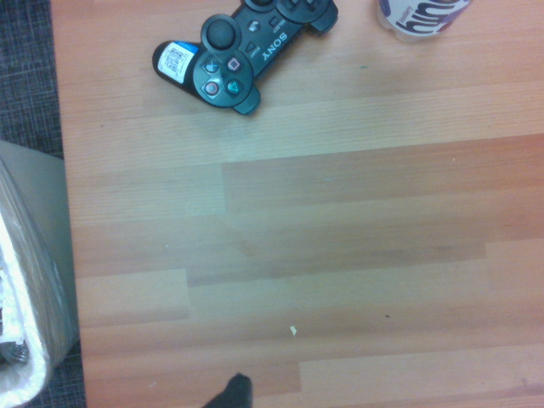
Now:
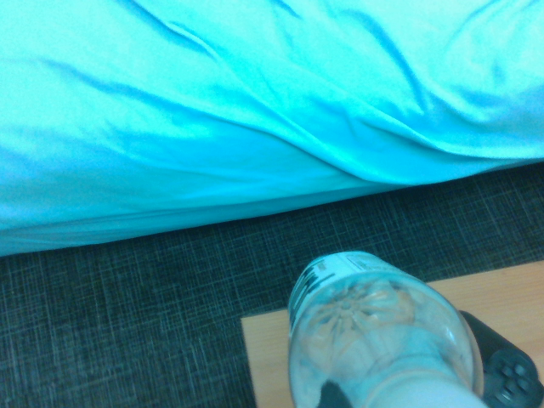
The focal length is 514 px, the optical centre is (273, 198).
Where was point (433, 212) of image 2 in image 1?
out of view
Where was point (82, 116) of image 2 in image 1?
out of view
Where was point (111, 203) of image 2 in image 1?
out of view
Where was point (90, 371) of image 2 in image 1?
[10, 67]
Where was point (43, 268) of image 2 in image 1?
out of view
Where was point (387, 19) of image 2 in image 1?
out of view
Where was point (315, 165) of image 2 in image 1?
out of view
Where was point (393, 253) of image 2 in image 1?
out of view
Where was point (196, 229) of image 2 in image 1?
out of view
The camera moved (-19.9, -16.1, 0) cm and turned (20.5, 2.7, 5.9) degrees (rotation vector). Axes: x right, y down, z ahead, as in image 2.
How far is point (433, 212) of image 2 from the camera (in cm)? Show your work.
In image 1: out of view, so can't triangulate
Depth by eye ≈ 105.1 cm
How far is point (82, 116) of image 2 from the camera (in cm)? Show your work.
In image 1: out of view, so can't triangulate
Depth by eye ≈ 57.4 cm
